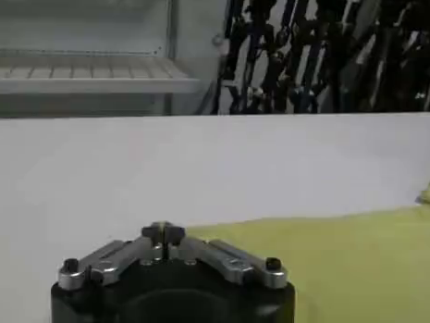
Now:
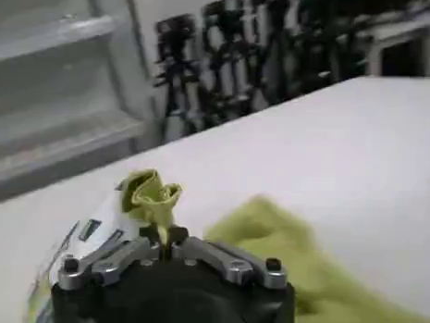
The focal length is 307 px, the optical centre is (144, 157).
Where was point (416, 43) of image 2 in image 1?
out of view
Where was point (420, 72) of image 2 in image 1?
out of view
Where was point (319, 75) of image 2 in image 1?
[416, 96]
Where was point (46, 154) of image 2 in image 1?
[70, 79]
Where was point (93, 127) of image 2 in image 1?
[132, 67]
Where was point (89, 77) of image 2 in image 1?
[144, 7]
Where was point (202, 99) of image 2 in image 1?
[268, 77]
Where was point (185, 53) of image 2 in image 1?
[270, 14]
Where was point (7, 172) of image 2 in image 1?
[18, 86]
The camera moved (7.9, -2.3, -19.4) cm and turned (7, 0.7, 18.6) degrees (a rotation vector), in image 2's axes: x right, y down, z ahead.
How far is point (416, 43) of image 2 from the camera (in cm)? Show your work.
Match in image 1: out of view, so can't triangulate
Estimated depth: about 160.6 cm
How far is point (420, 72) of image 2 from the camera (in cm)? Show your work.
Match in image 1: out of view, so can't triangulate
Estimated depth: about 164.9 cm
